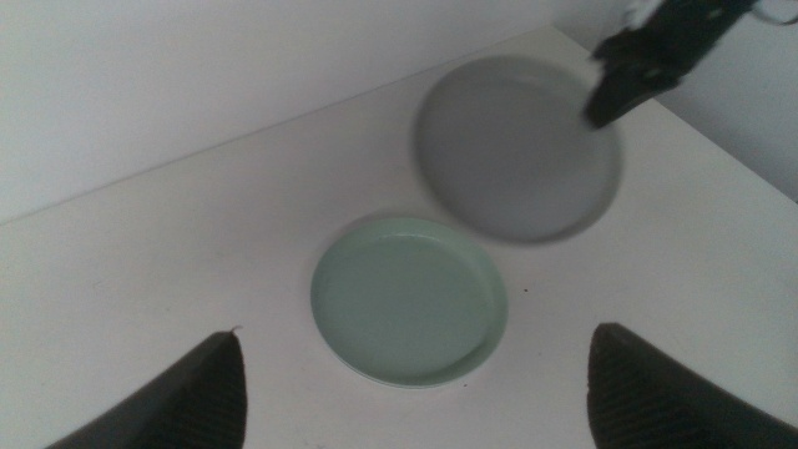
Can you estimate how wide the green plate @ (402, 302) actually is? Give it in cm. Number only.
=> 18.1
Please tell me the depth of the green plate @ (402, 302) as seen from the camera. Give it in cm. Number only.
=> 53.5
